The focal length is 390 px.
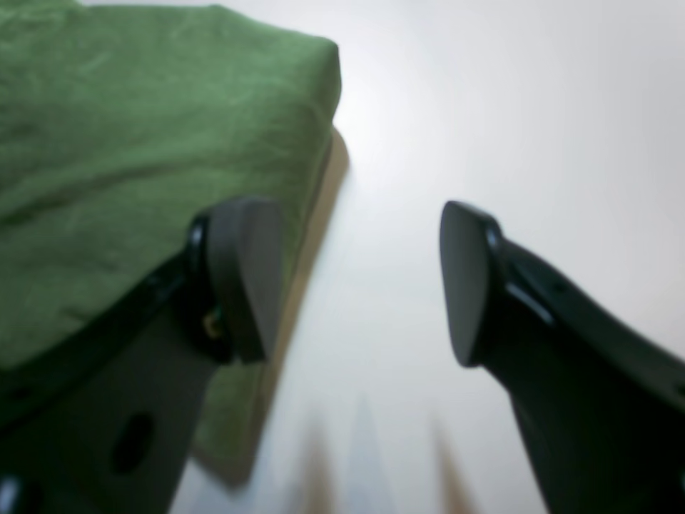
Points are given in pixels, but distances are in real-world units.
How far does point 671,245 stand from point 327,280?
0.180 metres

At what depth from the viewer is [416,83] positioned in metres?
0.222

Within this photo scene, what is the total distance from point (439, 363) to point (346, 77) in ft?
0.543

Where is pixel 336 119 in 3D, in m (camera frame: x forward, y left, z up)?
(0.219, 0.003, 0.077)

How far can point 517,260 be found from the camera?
8.0 centimetres

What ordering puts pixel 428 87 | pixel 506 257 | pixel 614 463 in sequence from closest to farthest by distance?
pixel 614 463
pixel 506 257
pixel 428 87

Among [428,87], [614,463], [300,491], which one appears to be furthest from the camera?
[428,87]

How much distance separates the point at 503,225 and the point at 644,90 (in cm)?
11.9

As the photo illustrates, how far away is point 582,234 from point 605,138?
59 millimetres

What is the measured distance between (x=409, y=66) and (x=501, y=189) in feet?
0.294

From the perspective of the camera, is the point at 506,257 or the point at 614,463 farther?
the point at 506,257

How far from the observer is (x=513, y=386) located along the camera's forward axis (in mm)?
81

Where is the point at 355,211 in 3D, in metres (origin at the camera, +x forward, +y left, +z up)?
(0.207, -0.007, 0.024)

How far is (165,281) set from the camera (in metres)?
0.081

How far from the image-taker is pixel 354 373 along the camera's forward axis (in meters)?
0.188

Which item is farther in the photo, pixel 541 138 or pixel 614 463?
pixel 541 138

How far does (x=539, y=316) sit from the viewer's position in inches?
2.73

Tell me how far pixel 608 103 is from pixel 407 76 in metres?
0.115

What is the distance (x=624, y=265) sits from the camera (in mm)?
194

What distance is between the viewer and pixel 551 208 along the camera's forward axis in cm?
20.3

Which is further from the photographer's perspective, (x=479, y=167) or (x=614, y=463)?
(x=479, y=167)

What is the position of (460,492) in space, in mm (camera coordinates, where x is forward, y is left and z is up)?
(174, -54, -107)

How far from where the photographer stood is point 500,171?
0.683 feet
